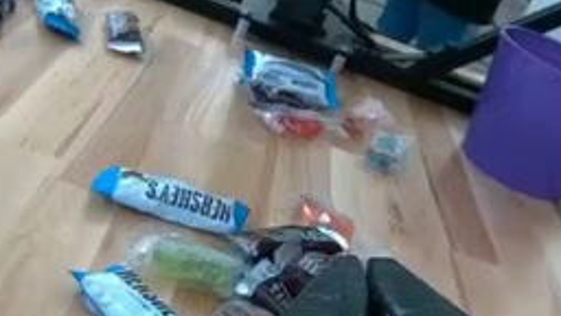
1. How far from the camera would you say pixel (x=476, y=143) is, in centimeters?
66.9cm
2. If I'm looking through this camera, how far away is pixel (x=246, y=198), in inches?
18.5in
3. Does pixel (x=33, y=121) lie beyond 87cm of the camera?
no
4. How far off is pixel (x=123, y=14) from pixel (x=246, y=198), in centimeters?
25.7cm
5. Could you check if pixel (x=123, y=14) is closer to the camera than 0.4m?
no
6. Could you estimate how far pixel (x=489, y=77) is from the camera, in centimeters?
65.4cm
